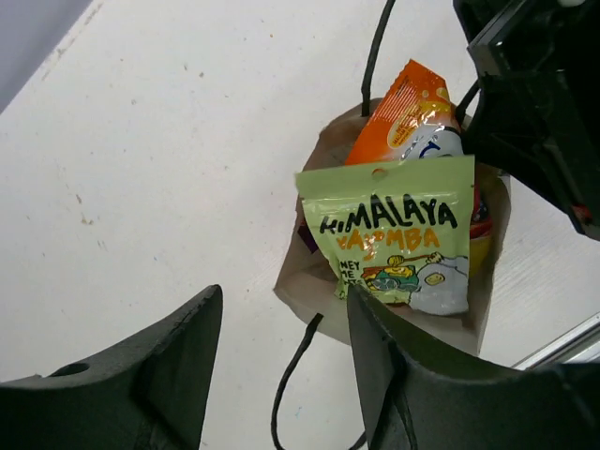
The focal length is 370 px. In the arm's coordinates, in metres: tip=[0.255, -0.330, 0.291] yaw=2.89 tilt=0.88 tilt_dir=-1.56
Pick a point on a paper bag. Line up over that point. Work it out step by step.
Paper bag: pixel (307, 280)
Where the gripper would land: (326, 270)
Offset right in the picture ≈ -0.017 m
Offset up in the picture ≈ -0.010 m
Picture right, in the arm's axes = (cos(yaw), sin(yaw)) = (cos(2.89), sin(2.89)) = (-0.969, 0.249)
Picture up, in the arm's axes = (-sin(yaw), cos(yaw)) = (-0.249, -0.969)
Move = offset right × picture right + offset up × picture up = -0.017 × (-0.969, 0.249) + (-0.010) × (-0.249, -0.969) = (0.019, 0.005) m
New position = tip + move = (0.255, -0.330) + (0.019, 0.005) = (0.274, -0.325) m
Length of the move = √(0.019² + 0.005²) = 0.01965 m
Already lined up (within 0.02 m)? 0.01965 < 0.02, so yes
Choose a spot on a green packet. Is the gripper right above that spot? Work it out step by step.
Green packet: pixel (388, 222)
Where the gripper would land: (326, 270)
Offset right in the picture ≈ 0.037 m
Offset up in the picture ≈ 0.028 m
Picture right, in the arm's axes = (cos(yaw), sin(yaw)) = (cos(2.89), sin(2.89)) = (-0.969, 0.249)
Picture up, in the arm's axes = (-sin(yaw), cos(yaw)) = (-0.249, -0.969)
Move = offset right × picture right + offset up × picture up = 0.037 × (-0.969, 0.249) + 0.028 × (-0.249, -0.969) = (-0.043, -0.018) m
New position = tip + move = (0.255, -0.330) + (-0.043, -0.018) = (0.212, -0.348) m
Length of the move = √((-0.043)² + (-0.018)²) = 0.047 m
Lined up (within 0.02 m)? 0.047 ≥ 0.02, so no
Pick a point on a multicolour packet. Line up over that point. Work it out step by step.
Multicolour packet: pixel (413, 126)
Where the gripper would land: (326, 270)
Offset right in the picture ≈ 0.050 m
Offset up in the picture ≈ 0.079 m
Picture right, in the arm's axes = (cos(yaw), sin(yaw)) = (cos(2.89), sin(2.89)) = (-0.969, 0.249)
Picture up, in the arm's axes = (-sin(yaw), cos(yaw)) = (-0.249, -0.969)
Move = offset right × picture right + offset up × picture up = 0.050 × (-0.969, 0.249) + 0.079 × (-0.249, -0.969) = (-0.068, -0.064) m
New position = tip + move = (0.255, -0.330) + (-0.068, -0.064) = (0.187, -0.394) m
Length of the move = √((-0.068)² + (-0.064)²) = 0.093 m
Already lined up (within 0.02 m)? 0.093 ≥ 0.02, so no
